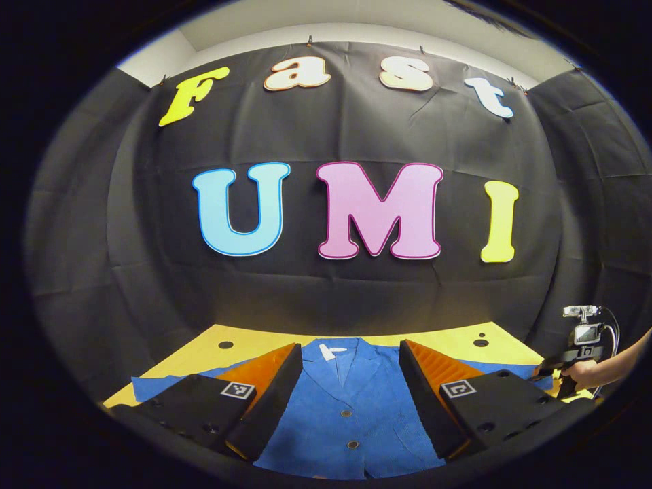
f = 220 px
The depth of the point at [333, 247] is 0.597 m.
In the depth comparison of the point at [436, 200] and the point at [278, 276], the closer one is the point at [436, 200].
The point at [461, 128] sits 0.475 m from the camera.
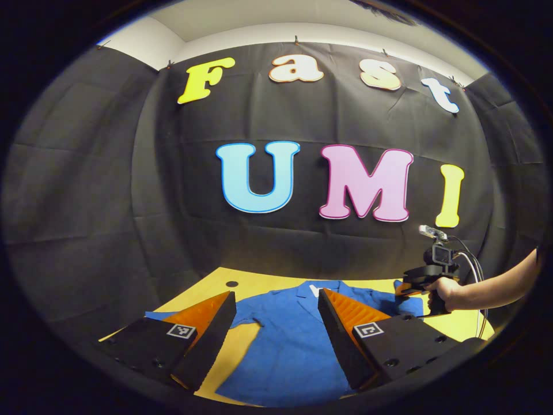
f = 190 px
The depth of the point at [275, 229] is 0.711 m.
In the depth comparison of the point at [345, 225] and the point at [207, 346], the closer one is the point at [207, 346].
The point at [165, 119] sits 0.702 m from the camera.
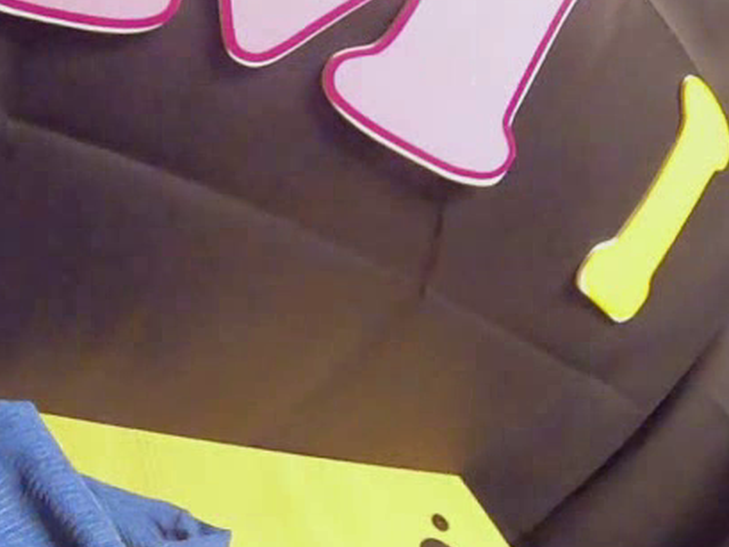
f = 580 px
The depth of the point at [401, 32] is 0.289 m.
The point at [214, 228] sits 0.318 m from the camera.
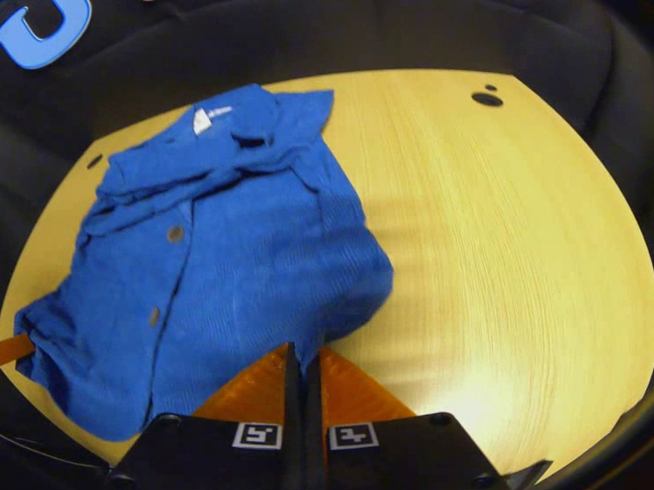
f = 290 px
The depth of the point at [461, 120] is 0.323 m.
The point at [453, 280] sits 0.214 m from the camera.
